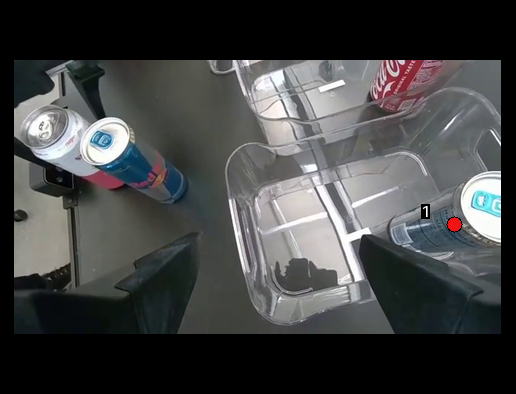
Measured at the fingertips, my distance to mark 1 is 6 inches.
